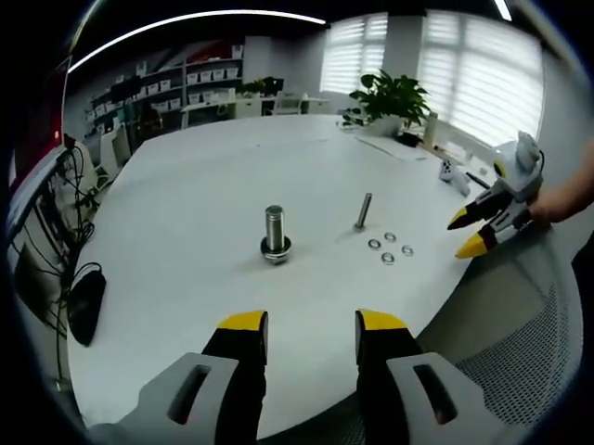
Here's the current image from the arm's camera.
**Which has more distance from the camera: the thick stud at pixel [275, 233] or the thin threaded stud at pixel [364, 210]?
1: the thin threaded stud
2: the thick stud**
1

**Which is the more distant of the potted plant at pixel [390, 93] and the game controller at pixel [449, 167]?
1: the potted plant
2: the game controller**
1

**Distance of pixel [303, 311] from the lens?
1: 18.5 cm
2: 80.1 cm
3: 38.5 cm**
1

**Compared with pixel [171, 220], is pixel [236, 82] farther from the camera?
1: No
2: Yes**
2

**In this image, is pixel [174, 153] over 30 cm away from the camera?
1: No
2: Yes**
2

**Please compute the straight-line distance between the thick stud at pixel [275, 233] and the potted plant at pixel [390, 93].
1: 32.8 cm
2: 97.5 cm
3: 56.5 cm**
2

